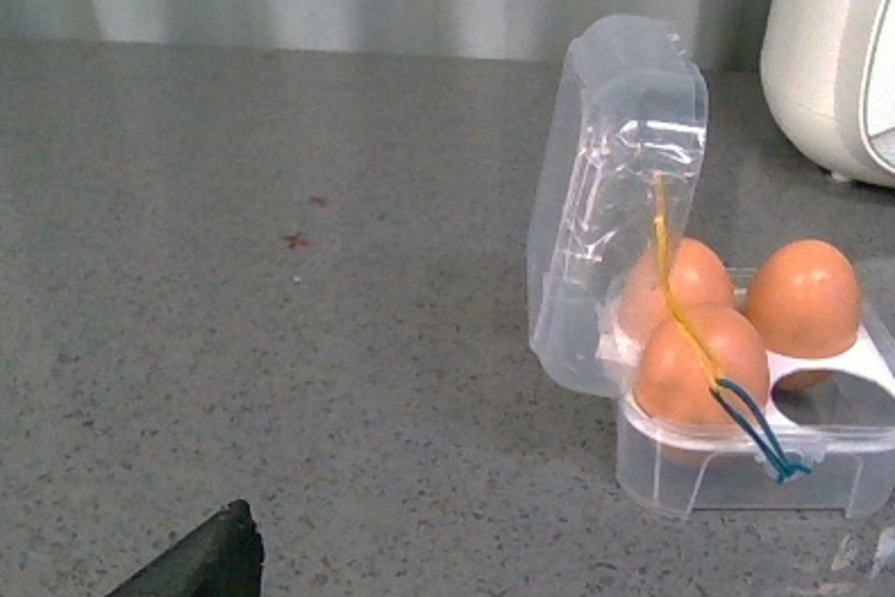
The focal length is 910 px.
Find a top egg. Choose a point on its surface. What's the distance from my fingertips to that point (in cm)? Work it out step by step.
Where the fingertips would meet: at (627, 536), depth ≈ 10.2 cm
Top egg: at (805, 298), depth ≈ 31.1 cm
Ahead = object depth - fingertip depth = 31.1 - 10.2 = 20.9 cm
Right of the fingertips ≈ 7.9 cm
Down from the fingertips ≈ -3.8 cm
Straight-line distance = √(ahead² + right² + down²) = √(20.9² + 7.9² + (-3.8)²) = 22.7 cm
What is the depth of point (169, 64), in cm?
71.2
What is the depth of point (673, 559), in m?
0.27
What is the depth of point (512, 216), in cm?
48.6
